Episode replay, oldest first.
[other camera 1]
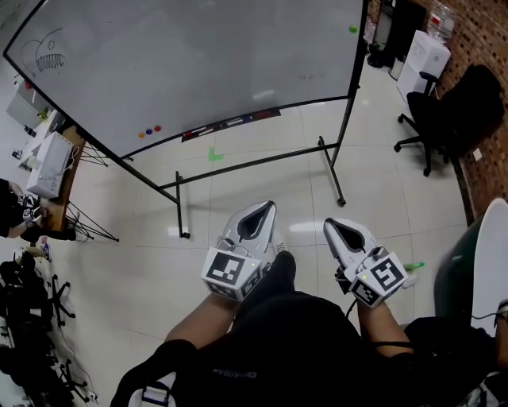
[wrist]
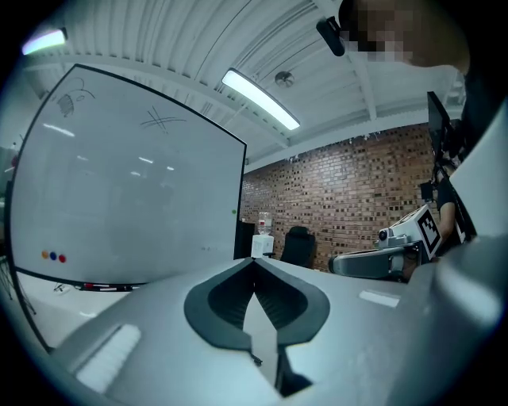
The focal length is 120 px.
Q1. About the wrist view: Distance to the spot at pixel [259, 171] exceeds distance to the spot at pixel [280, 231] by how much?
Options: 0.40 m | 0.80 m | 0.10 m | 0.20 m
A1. 0.80 m

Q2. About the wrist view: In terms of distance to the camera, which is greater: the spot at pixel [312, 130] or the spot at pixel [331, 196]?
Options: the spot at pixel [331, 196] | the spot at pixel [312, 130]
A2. the spot at pixel [312, 130]

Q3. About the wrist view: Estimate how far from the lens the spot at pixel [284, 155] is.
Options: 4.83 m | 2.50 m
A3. 2.50 m

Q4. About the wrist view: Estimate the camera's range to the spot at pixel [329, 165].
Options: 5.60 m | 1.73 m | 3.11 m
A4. 1.73 m

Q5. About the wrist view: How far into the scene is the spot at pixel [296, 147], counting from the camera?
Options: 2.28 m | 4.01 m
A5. 2.28 m

